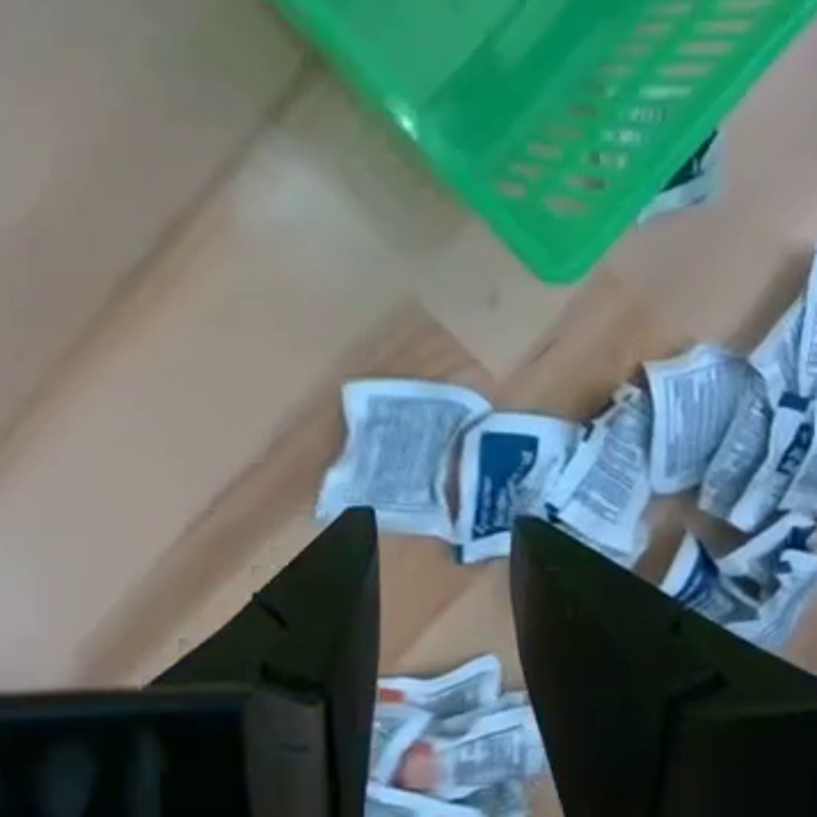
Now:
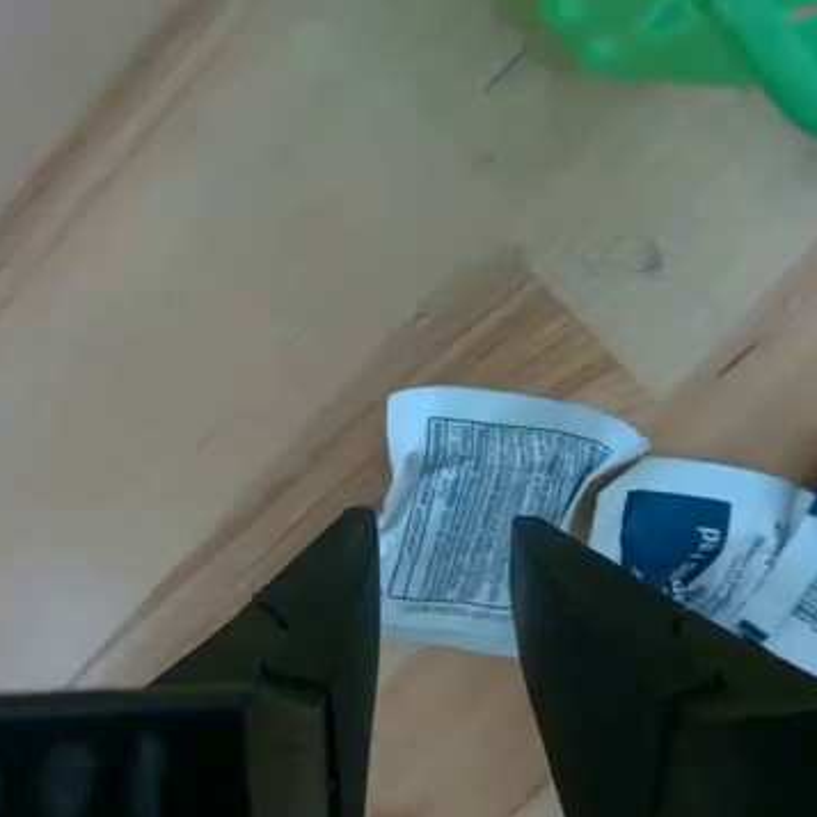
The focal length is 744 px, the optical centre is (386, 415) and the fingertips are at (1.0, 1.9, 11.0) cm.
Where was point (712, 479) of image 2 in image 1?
[528, 424]
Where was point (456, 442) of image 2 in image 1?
[384, 410]
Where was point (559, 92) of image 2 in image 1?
[441, 206]
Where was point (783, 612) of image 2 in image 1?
[568, 496]
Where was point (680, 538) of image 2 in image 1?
[511, 459]
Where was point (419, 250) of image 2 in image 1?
[361, 301]
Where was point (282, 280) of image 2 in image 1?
[282, 322]
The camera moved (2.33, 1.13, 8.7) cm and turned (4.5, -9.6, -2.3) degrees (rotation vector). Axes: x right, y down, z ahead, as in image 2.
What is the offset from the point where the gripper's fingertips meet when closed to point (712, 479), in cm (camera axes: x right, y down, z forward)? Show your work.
In image 1: (528, 424)
Lens distortion: small
With the camera's turn undone = (528, 424) rotated by (-4.5, 9.6, 2.3) degrees = (662, 493)
Parallax in x = 662 - 712 = -50 px
Pixels from centre = 662 - 386 = 276 px
Depth = (focal length * move right - pixels from centre * move ahead) / parallax = (744 * 2.33 - 276 * 8.7) / (-50) = (1733.52 - 2401.2) / (-50) = -667.68 / (-50) = 13.4 cm
Right of the camera = (x - centre x) * depth / focal length = (712 - 386) * 13.4 / 744 = 5.9 cm
Down from the camera = (y - centre y) * depth / focal length = (479 - 415) * 13.4 / 744 = 1.2 cm
From the fingertips = (right, down, depth) - fingertips = (5.9, 1.2, 13.4) - (1.0, 1.9, 11.0) = (4.9, -0.7, 2.4) cm
Between the fingers? no
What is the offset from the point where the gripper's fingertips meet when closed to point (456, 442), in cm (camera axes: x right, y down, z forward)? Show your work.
In image 1: (384, 410)
Lens distortion: small
With the camera's turn undone = (384, 410) rotated by (-4.5, 9.6, 2.3) degrees = (509, 471)
Parallax in x = 509 - 456 = 53 px
Pixels from centre = 509 - 386 = 123 px
Depth = (focal length * move right - pixels from centre * move ahead) / parallax = (744 * 2.33 - 123 * 8.7) / 53 = (1733.52 - 1070.1) / 53 = 663.42 / 53 = 12.5 cm
Right of the camera = (x - centre x) * depth / focal length = (456 - 386) * 12.5 / 744 = 1.2 cm
Down from the camera = (y - centre y) * depth / focal length = (442 - 415) * 12.5 / 744 = 0.5 cm
From the fingertips = (right, down, depth) - fingertips = (1.2, 0.5, 12.5) - (1.0, 1.9, 11.0) = (0.2, -1.4, 1.5) cm
Between the fingers? no
